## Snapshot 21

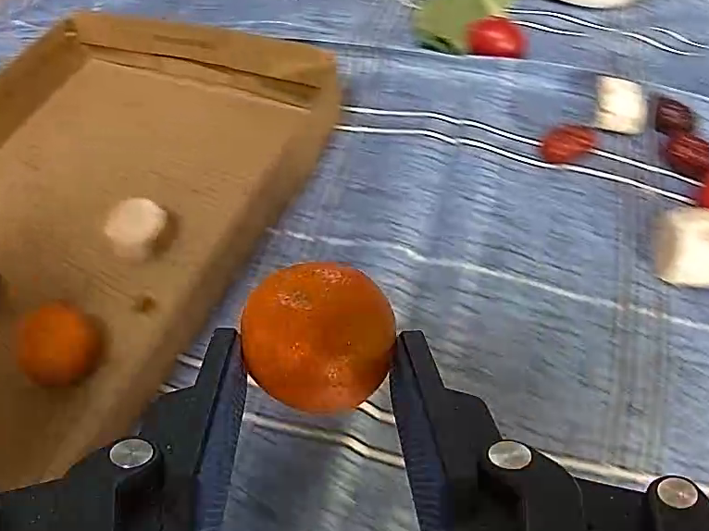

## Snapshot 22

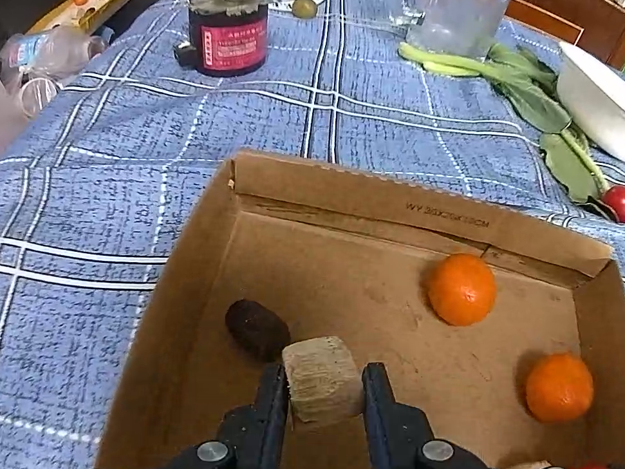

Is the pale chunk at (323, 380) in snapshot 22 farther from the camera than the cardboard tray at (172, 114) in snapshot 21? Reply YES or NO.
NO
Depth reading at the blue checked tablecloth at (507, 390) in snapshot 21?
19.4 centimetres
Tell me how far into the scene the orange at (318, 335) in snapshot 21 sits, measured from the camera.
11.0 centimetres
